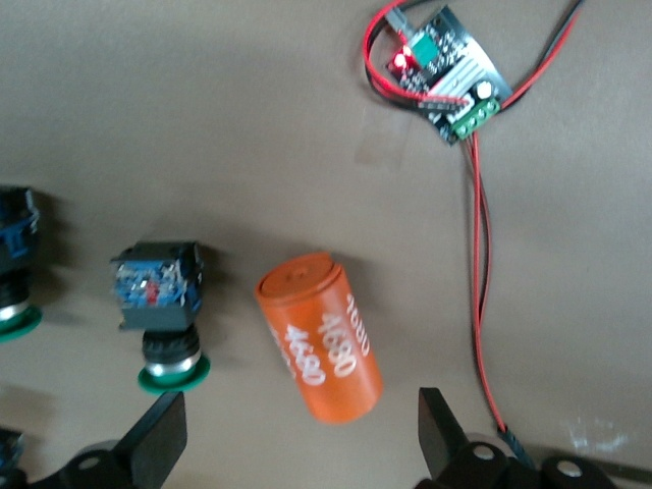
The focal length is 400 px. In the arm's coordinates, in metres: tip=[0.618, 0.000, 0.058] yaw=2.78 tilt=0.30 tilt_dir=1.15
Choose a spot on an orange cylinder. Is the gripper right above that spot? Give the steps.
Orange cylinder: at (307, 301)
Going straight down, the gripper lands at: (308, 353)
Error right in the image ≈ 0.001 m
Error up in the image ≈ 0.029 m
Image right, in the arm's axes = (cos(yaw), sin(yaw)) = (cos(2.78), sin(2.78)) = (-0.935, 0.354)
Image up, in the arm's axes = (-sin(yaw), cos(yaw)) = (-0.354, -0.935)
Move = error right × image right + error up × image up = 0.001 × (-0.935, 0.354) + 0.029 × (-0.354, -0.935) = (-0.011, -0.027) m
New position = tip + move = (0.618, 0.000) + (-0.011, -0.027) = (0.607, -0.027) m
Length of the move = √((-0.011)² + (-0.027)²) = 0.029 m
Lined up (within 0.02 m)? 0.029 ≥ 0.02, so no
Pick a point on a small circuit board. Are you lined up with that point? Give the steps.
Small circuit board: at (442, 61)
Going straight down, the gripper lands at: (308, 353)
Error right in the image ≈ 0.062 m
Error up in the image ≈ 0.129 m
Image right, in the arm's axes = (cos(yaw), sin(yaw)) = (cos(2.78), sin(2.78)) = (-0.935, 0.354)
Image up, in the arm's axes = (-sin(yaw), cos(yaw)) = (-0.354, -0.935)
Move = error right × image right + error up × image up = 0.062 × (-0.935, 0.354) + 0.129 × (-0.354, -0.935) = (-0.104, -0.099) m
New position = tip + move = (0.618, 0.000) + (-0.104, -0.099) = (0.514, -0.099) m
Length of the move = √((-0.104)² + (-0.099)²) = 0.144 m
Lined up (within 0.02 m)? 0.144 ≥ 0.02, so no
